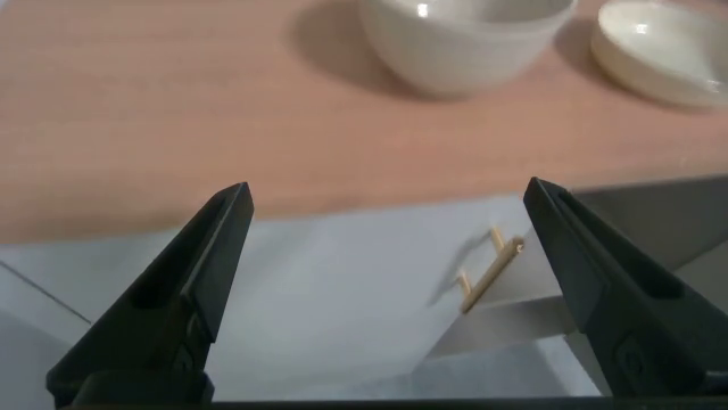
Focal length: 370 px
range to pixel <437, 278>: 38 cm
pixel <491, 379> z distance from camera: 89 cm
distance camera to pixel <458, 269>: 37 cm
pixel <601, 60> range from camera: 29 cm
pixel <597, 116> camera depth: 25 cm
depth at pixel <696, 145>: 24 cm
